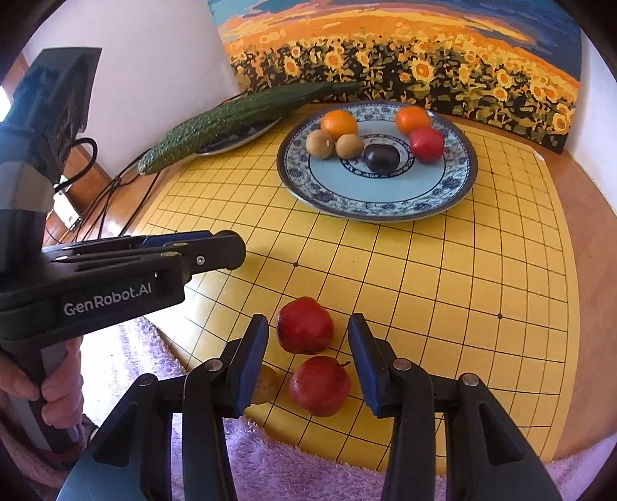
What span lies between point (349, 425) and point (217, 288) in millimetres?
131

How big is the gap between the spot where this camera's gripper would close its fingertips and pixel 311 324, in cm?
1.6

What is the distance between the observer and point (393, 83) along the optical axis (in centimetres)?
21.9

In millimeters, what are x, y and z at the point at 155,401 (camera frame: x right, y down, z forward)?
(-50, 46, 54)

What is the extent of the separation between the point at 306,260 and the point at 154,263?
109 mm

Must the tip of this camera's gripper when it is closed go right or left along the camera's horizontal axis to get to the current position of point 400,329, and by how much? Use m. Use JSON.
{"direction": "right", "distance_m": 0.051}

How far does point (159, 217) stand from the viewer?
238 mm

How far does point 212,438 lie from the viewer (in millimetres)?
44

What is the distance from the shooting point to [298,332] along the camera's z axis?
0.11 metres

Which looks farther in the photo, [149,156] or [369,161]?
[149,156]

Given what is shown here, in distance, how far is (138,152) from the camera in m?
0.36

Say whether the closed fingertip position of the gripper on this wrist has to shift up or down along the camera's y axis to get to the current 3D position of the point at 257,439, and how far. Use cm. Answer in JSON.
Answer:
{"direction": "down", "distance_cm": 6.0}

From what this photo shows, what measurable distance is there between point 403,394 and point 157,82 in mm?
518

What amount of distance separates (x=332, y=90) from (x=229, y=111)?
0.12 m

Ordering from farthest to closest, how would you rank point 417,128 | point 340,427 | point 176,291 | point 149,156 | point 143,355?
point 149,156 > point 417,128 > point 143,355 > point 340,427 > point 176,291

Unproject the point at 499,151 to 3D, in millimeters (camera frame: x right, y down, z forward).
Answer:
(200, -113, 170)

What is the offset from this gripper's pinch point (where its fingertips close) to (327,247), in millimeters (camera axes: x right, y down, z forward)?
(11, -44, 34)

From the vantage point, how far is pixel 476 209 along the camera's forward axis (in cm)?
14.8

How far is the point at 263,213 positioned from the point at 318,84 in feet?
0.57

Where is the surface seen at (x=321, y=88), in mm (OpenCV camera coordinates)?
(13, -188, 213)

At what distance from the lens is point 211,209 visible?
21.6cm

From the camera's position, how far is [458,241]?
0.463ft

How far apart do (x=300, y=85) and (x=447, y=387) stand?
0.30 m

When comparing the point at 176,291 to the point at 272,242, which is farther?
the point at 272,242

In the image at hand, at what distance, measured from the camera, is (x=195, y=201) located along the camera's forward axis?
9.08 inches

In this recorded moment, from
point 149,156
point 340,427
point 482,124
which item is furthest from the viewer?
point 149,156
